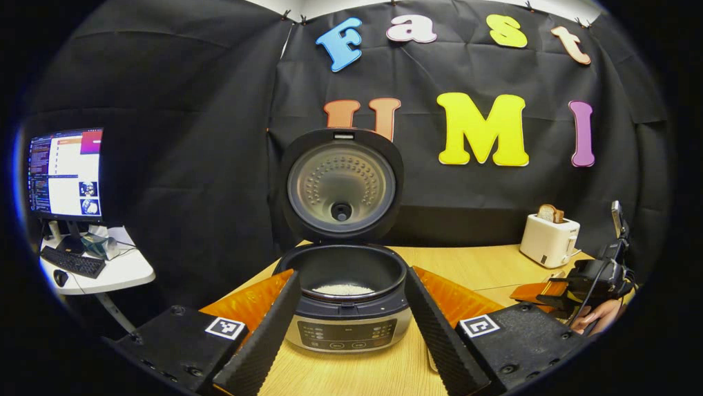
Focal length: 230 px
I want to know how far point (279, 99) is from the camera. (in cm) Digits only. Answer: 89.1
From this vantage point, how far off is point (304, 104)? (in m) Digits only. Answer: 0.871
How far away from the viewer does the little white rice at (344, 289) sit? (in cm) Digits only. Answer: 40.8
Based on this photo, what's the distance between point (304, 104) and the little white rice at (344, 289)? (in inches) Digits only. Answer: 33.3
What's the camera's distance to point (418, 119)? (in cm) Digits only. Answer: 72.4
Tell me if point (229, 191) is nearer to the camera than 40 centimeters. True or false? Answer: false
